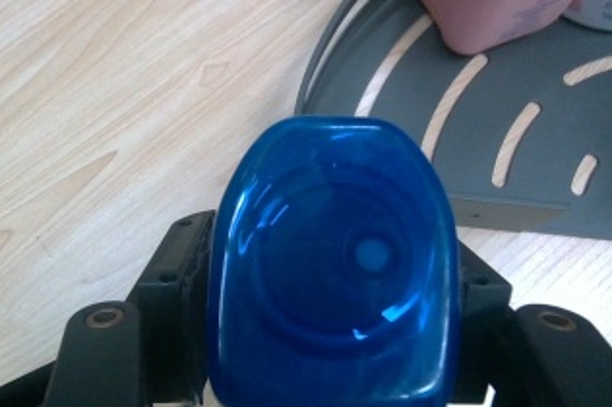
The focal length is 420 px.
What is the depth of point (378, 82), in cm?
23.9
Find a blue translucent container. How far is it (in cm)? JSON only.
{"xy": [336, 287], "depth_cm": 7.7}
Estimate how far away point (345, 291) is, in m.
0.077
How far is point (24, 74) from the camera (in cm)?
25.6
